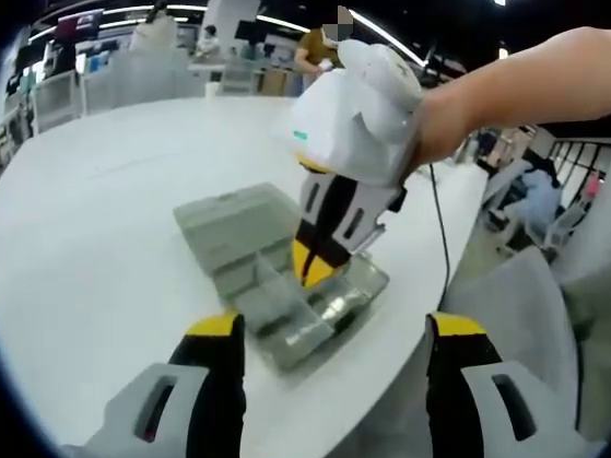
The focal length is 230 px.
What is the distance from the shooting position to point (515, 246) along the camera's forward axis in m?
1.835

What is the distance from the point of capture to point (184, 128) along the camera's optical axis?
0.574 metres

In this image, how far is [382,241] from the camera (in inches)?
15.14

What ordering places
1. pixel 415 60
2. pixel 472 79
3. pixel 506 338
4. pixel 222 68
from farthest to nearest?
pixel 415 60 > pixel 222 68 > pixel 506 338 > pixel 472 79

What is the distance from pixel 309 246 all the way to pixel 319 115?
12.2cm

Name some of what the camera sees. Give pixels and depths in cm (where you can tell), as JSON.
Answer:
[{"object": "box", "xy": [233, 231], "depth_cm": 29.8}, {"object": "black cable", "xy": [443, 232]}]

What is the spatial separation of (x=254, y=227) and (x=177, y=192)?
168 millimetres

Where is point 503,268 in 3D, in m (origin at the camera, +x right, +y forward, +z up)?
(0.280, 0.240, -0.062)

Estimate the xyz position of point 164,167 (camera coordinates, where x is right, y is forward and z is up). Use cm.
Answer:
(-29.4, 40.3, 12.0)

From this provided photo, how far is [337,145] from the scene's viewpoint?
0.105 meters

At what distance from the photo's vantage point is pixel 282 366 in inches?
7.79

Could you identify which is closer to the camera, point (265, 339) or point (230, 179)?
point (265, 339)

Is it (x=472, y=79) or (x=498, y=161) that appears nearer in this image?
(x=472, y=79)

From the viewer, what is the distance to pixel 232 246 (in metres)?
0.271

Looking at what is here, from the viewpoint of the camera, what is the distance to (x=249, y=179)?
17.19 inches

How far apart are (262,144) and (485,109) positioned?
0.533 m

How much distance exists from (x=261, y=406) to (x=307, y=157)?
20.7 cm

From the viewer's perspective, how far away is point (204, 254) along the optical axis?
9.41 inches
